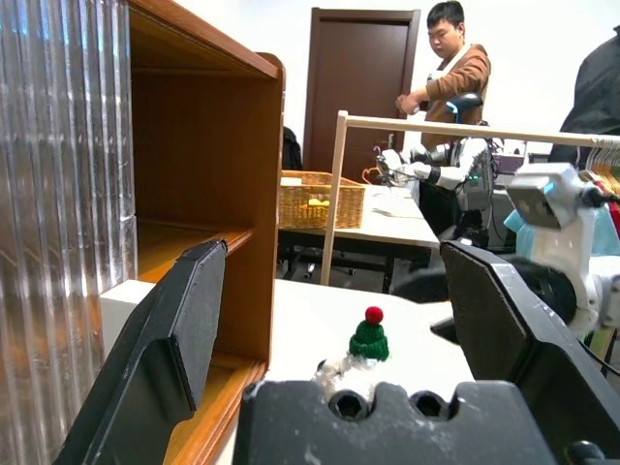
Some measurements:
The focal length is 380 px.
The depth of the surface at (204,298) is 9.0 centimetres.
From the look of it, the surface at (269,132) is 38.5 centimetres from the camera.
From the surface at (204,298) to the surface at (166,383) it is 2.2 centimetres.
The z-distance from the camera to the surface at (272,72) is 36.3 centimetres.
The surface at (246,92) lies at a distance from the surface at (142,325) of about 34.7 centimetres.
The surface at (166,383) is at a depth of 7.3 centimetres.
Comparing how far the surface at (246,92) and the surface at (437,396) are from the camera, the farther is the surface at (246,92).
Seen from the camera, the surface at (142,325) lies at a depth of 7.2 centimetres.
